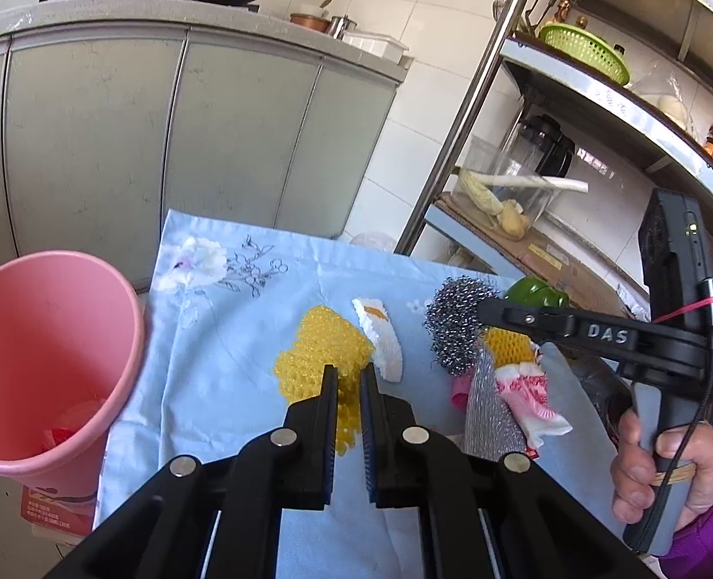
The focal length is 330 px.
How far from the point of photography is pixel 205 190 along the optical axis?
76.8 cm

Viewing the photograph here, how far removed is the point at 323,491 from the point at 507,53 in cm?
68.9

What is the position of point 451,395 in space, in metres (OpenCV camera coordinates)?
(0.090, 0.100, 0.291)

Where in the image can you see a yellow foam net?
[323, 344]

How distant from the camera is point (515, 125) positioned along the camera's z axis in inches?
28.43

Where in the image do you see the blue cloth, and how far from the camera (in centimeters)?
[224, 357], 23.5 centimeters

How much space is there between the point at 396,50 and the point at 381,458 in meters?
1.154

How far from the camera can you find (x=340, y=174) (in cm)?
112.7

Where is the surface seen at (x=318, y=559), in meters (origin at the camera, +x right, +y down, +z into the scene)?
(-0.021, 0.158, 0.143)

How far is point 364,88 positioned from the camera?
92.2 cm

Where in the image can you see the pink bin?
[39,357]

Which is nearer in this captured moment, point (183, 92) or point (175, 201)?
point (183, 92)

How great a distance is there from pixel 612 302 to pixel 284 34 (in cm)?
102.7

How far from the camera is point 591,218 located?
29.49 inches

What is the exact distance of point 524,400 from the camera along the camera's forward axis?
0.213 metres

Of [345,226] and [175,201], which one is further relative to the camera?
[345,226]

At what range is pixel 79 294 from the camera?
0.247 m

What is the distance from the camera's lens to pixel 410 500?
67mm

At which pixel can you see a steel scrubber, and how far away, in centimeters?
(453,328), 22.0 centimeters

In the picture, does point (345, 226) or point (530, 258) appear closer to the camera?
point (530, 258)

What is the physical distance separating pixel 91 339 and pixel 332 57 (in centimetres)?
88.5
